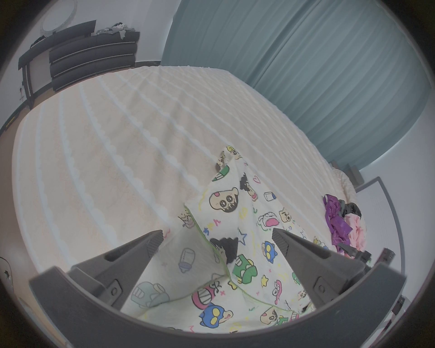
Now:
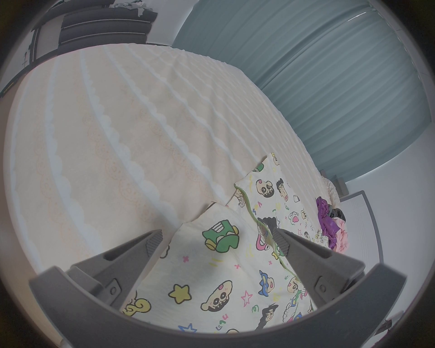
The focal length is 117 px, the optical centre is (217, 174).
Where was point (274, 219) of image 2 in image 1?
[238, 239]
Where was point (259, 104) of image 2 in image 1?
[244, 103]
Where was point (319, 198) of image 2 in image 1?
[327, 195]
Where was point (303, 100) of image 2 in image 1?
[299, 89]
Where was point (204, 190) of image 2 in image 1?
[145, 213]
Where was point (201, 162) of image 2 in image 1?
[146, 185]
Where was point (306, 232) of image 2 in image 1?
hidden
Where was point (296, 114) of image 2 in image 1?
[294, 106]
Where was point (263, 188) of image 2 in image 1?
[223, 203]
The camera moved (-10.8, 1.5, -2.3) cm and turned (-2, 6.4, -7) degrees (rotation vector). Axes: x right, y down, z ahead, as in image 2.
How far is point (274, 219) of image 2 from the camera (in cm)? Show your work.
Match in image 1: (238, 239)
Lens distortion: too large to triangulate
Depth by eye ~ 20.3 cm
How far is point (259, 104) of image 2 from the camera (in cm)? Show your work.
Match in image 1: (244, 103)
Lens distortion: too large to triangulate
Depth by eye ~ 57.6 cm
